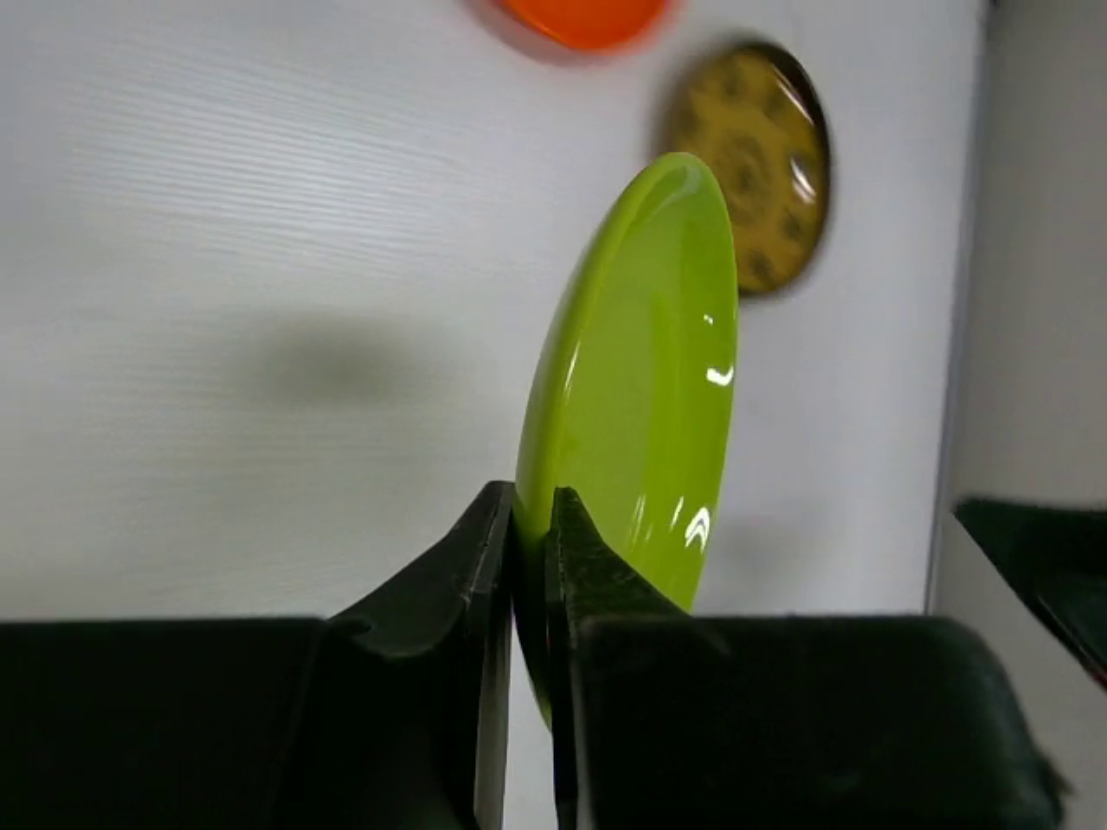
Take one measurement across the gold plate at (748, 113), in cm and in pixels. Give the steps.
Actual size: about 14.3 cm
Edge pixels: (711, 59), (810, 258)
Size in the image = sqrt((810 - 711)^2 + (258 - 59)^2) = 222 px
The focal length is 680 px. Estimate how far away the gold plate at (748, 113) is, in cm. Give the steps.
Depth = focal length * actual size / size in the image = 680 * 14.3 / 222 = 43.8 cm
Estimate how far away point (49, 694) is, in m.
0.032
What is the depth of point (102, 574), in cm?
23.9
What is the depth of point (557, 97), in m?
0.331
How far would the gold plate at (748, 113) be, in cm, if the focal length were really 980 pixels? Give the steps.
Depth = focal length * actual size / size in the image = 980 * 14.3 / 222 = 63.1 cm
